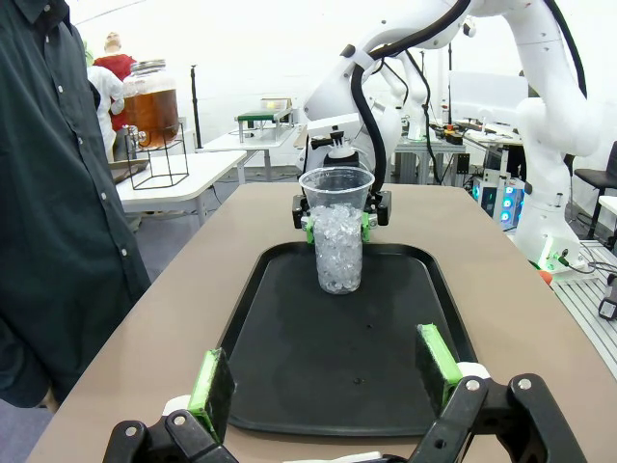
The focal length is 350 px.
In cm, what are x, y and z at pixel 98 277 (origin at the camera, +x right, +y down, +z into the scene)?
(-29.7, 5.6, 43.0)

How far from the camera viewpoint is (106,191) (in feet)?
1.482

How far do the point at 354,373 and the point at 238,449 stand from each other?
13.5 cm

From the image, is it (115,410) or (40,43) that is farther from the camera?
(40,43)

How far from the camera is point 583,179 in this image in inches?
78.12

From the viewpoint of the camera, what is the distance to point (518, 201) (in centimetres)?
241.3

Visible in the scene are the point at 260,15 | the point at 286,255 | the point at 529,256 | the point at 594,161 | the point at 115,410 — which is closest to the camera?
the point at 115,410

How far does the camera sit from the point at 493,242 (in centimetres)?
57.0

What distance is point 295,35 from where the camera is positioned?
2944 mm

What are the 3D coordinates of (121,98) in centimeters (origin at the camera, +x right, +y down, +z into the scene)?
(-139.3, -102.9, 220.0)

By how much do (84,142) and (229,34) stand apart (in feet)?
10.540

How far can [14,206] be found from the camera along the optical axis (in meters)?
0.301

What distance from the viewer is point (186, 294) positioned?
45.9 centimetres

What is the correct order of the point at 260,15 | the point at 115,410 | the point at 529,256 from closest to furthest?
1. the point at 115,410
2. the point at 529,256
3. the point at 260,15

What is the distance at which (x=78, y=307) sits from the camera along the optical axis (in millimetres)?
405

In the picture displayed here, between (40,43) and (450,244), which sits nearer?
(40,43)

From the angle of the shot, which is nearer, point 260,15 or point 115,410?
point 115,410

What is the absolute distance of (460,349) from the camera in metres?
0.339

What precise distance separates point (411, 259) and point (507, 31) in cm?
334.1

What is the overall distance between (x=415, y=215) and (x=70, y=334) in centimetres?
64.5

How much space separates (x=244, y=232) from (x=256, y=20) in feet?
10.178

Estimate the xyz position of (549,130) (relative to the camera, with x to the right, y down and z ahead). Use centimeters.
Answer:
(49.9, -22.2, 58.5)

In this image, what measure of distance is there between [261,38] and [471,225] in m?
3.118
